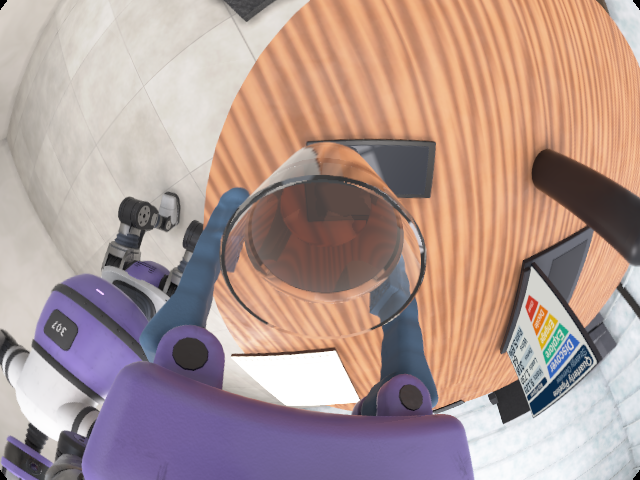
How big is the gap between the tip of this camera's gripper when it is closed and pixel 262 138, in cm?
17.4

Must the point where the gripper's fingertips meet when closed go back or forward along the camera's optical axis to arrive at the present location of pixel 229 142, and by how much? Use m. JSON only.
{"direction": "forward", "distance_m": 0.117}

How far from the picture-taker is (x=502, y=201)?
27.2cm

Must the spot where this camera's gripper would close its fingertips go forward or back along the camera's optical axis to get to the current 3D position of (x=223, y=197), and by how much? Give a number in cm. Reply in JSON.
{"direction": "back", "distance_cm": 2.4}

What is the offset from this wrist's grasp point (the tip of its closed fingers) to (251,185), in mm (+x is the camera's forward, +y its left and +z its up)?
(147, 83, 66)

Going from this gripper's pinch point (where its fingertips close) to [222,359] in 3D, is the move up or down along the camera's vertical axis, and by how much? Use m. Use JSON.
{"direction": "down", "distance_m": 0.031}

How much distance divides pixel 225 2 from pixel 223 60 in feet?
0.97

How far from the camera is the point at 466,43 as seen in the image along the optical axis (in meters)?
0.17

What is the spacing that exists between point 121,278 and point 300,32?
912 millimetres

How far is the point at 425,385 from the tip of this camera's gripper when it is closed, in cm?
9.5

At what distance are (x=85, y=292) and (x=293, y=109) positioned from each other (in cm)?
67.9

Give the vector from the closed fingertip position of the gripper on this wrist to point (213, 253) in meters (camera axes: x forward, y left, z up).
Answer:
(-0.052, 0.037, -0.007)

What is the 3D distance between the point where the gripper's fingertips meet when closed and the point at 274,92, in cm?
18.7

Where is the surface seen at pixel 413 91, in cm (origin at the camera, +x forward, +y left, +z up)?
(21.2, -10.3, 16.3)

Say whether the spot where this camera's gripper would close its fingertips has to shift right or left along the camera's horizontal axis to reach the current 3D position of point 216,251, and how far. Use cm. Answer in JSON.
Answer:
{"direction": "left", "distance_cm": 3.7}

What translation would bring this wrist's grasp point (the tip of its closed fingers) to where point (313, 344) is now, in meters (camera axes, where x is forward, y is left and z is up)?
(0.325, 0.011, -0.219)

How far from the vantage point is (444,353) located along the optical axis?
19.13 inches

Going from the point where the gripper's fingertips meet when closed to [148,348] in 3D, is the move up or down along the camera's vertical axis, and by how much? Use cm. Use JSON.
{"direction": "down", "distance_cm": 3.0}

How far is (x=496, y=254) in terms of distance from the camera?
1.058ft

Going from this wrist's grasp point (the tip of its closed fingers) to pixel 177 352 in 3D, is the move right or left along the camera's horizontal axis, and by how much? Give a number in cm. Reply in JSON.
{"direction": "left", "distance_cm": 3.2}
